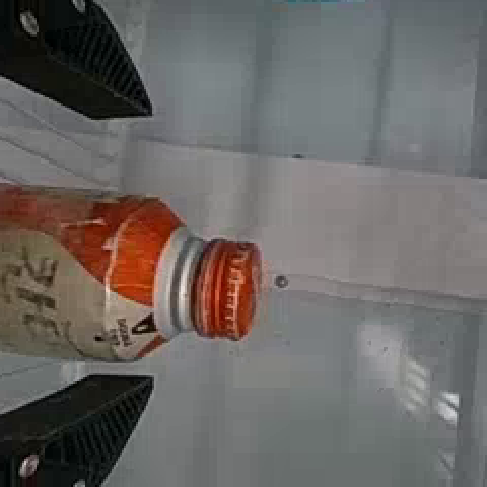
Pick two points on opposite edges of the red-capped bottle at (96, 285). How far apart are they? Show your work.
Actual size ≈ 6.0 cm
Endpoints: (89, 358), (105, 194)
Apparent size = √((105 − 89)² + (358 − 194)²) = 165 px
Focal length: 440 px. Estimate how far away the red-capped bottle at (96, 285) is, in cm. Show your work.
Depth = focal length × actual size / apparent size = 440 × 6.0 / 165 = 16.0 cm
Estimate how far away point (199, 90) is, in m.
0.34
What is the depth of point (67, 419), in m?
0.13
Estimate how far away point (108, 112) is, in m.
0.17
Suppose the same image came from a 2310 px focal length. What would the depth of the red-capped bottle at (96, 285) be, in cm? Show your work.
Depth = focal length × actual size / apparent size = 2310 × 6.0 / 165 = 84.0 cm
